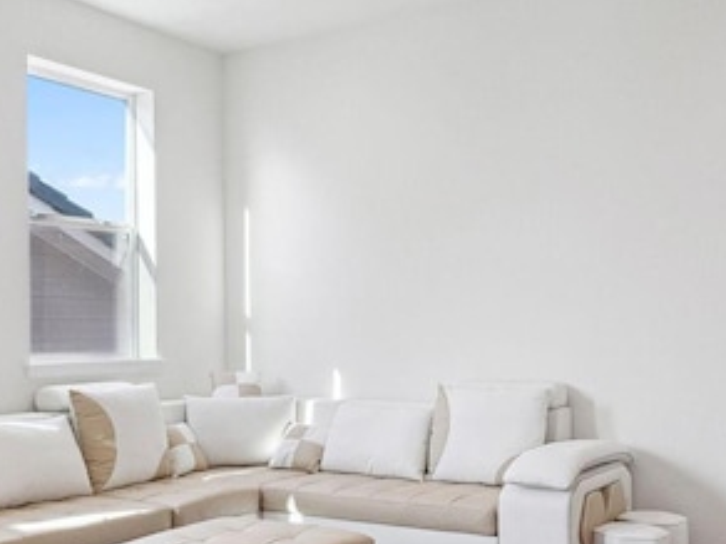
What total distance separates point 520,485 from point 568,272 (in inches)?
53.4

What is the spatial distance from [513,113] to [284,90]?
153 cm

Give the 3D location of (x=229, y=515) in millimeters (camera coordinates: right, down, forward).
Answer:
(-651, 1190, 4631)

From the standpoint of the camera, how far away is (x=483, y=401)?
492 centimetres

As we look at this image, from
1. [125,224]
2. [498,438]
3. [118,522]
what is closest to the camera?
[118,522]

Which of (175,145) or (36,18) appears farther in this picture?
(175,145)

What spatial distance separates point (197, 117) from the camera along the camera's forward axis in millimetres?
6155

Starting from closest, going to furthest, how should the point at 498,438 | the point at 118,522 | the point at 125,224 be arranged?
the point at 118,522
the point at 498,438
the point at 125,224

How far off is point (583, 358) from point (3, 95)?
322 cm

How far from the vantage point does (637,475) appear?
16.1 feet

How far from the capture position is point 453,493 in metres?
4.55

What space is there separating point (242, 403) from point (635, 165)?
244 centimetres

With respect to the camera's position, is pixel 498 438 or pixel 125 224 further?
pixel 125 224

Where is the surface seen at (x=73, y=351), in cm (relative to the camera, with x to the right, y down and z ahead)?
(-161, 44, 528)

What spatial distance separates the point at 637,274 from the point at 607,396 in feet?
2.08

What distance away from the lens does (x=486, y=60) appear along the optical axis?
5.45 metres

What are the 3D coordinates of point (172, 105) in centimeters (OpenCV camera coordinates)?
(-117, -101, 595)

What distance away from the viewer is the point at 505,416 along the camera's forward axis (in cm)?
482

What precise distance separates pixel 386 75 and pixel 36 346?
8.24 ft

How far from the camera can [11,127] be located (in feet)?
15.8

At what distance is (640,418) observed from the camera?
492 cm

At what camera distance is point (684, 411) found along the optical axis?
481cm

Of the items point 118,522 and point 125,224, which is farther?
point 125,224
